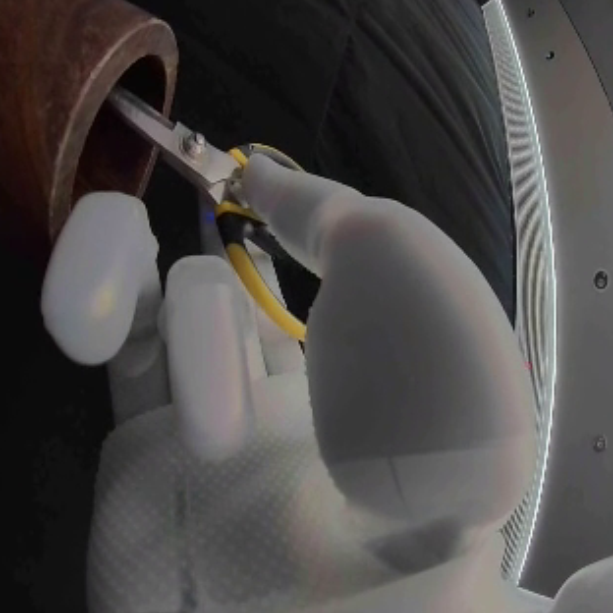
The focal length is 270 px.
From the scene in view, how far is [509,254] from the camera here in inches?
47.29

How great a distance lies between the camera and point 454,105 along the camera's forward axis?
3.127ft

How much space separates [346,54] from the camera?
630 mm

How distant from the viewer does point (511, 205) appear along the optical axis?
124.1 cm

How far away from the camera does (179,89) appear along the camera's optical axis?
42.7cm

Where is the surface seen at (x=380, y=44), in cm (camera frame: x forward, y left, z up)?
(70.3, -25.6, 72.0)

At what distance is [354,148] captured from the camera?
64.9 centimetres

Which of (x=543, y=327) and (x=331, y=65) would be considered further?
(x=543, y=327)

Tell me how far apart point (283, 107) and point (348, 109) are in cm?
20.6

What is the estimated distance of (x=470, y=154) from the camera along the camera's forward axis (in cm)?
100.8

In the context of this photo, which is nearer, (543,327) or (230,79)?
(230,79)

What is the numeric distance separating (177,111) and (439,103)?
100.4 centimetres

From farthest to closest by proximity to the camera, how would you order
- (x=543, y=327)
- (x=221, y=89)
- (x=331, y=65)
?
(x=543, y=327)
(x=331, y=65)
(x=221, y=89)

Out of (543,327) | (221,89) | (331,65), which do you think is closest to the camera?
(221,89)

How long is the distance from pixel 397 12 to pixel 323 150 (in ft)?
2.45

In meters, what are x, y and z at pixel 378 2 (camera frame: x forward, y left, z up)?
(0.704, -0.272, 0.915)

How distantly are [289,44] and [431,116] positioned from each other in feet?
2.03

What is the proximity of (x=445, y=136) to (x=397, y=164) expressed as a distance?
0.38 m

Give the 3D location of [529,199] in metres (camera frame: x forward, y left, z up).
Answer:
(1.152, -1.304, 0.447)

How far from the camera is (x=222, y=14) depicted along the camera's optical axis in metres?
0.45

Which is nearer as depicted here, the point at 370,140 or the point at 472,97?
the point at 370,140

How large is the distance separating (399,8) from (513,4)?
1700 mm

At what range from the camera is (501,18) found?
49.31 inches
